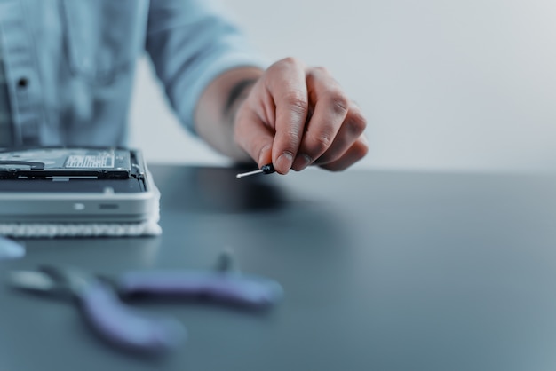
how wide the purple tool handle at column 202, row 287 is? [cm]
1.1 cm
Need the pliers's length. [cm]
12.1 cm
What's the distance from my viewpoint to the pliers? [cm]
43.2 cm
